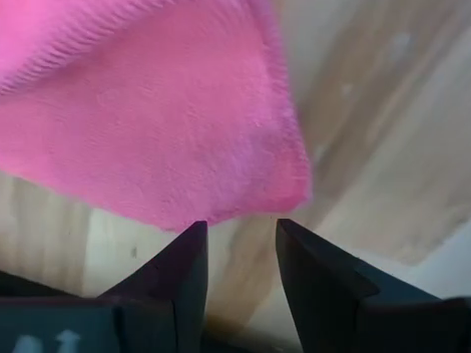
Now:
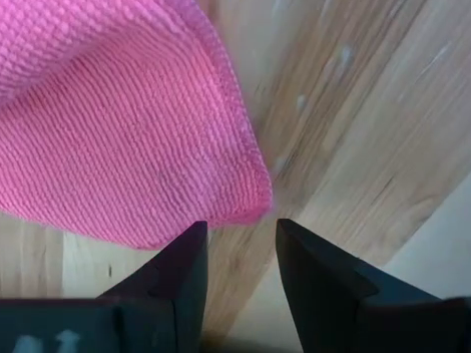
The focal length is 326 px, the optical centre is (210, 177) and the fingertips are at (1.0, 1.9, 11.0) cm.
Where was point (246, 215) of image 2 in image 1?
[280, 203]
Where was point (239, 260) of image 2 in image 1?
[265, 250]
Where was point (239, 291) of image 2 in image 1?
[262, 282]
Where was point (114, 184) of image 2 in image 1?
[150, 162]
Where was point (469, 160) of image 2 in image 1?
out of view
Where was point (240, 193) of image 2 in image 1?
[276, 180]
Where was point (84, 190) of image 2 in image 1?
[117, 167]
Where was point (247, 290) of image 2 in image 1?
[270, 280]
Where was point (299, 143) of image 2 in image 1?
[342, 133]
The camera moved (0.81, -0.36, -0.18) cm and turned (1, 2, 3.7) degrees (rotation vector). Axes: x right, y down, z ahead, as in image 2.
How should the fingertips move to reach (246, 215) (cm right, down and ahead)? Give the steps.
In image 1: (280, 203)
Lens distortion: small
With the camera's turn undone = (280, 203) rotated by (-1, -2, -3.7) degrees = (270, 204)
Parallax in x = 270 - 246 = 24 px
Pixels from centre = 270 - 210 = 60 px
Depth = (focal length * move right - pixels from centre * move ahead) / parallax = (326 * 0.81 - 60 * (-0.18)) / 24 = (264.06 - (-10.8)) / 24 = 274.86 / 24 = 11.5 cm
Right of the camera = (x - centre x) * depth / focal length = (246 - 210) * 11.5 / 326 = 1.3 cm
Down from the camera = (y - centre y) * depth / focal length = (215 - 177) * 11.5 / 326 = 1.3 cm
Offset = (right, down, depth) - fingertips = (1.3, 1.3, 11.5) - (1.0, 1.9, 11.0) = (0.3, -0.6, 0.5) cm
Between the fingers? maybe
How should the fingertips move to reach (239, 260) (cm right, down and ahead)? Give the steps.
In image 1: (265, 250)
Lens distortion: small
With the camera's turn undone = (265, 250) rotated by (-1, -2, -3.7) degrees = (258, 252)
Parallax in x = 258 - 239 = 19 px
Pixels from centre = 258 - 210 = 48 px
Depth = (focal length * move right - pixels from centre * move ahead) / parallax = (326 * 0.81 - 48 * (-0.18)) / 19 = (264.06 - (-8.64)) / 19 = 272.7 / 19 = 14.4 cm
Right of the camera = (x - centre x) * depth / focal length = (239 - 210) * 14.4 / 326 = 1.3 cm
Down from the camera = (y - centre y) * depth / focal length = (260 - 177) * 14.4 / 326 = 3.7 cm
Offset = (right, down, depth) - fingertips = (1.3, 3.7, 14.4) - (1.0, 1.9, 11.0) = (0.3, 1.8, 3.4) cm
Between the fingers? no
